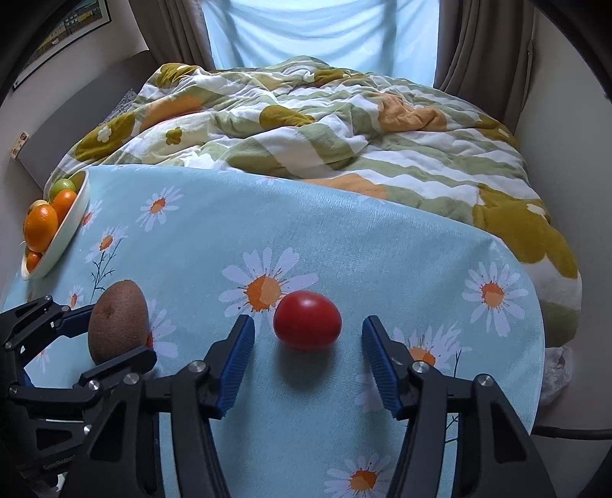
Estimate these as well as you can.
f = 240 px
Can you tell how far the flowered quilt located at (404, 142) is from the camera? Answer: Approximately 50.6cm.
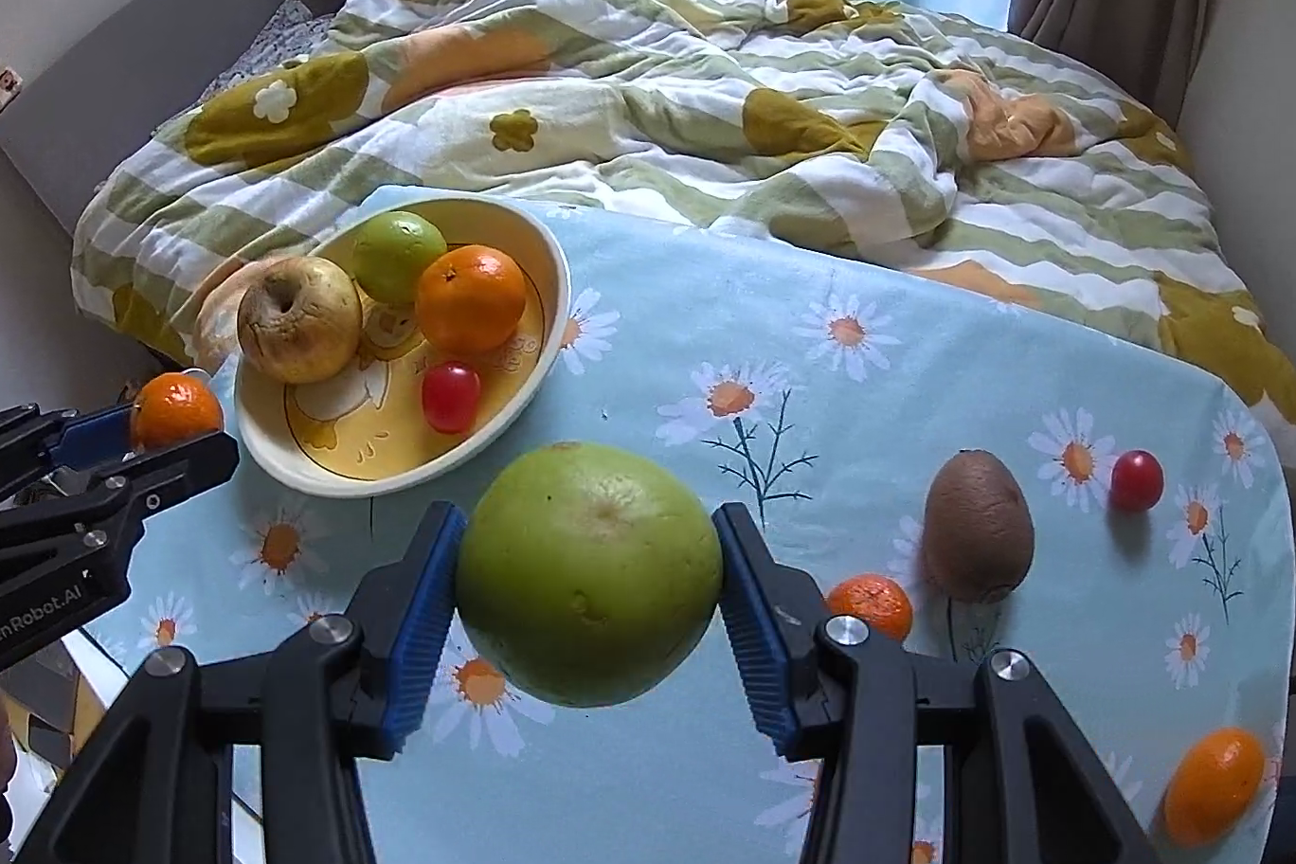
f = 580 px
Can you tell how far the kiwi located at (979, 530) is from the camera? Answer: Approximately 18.1cm.
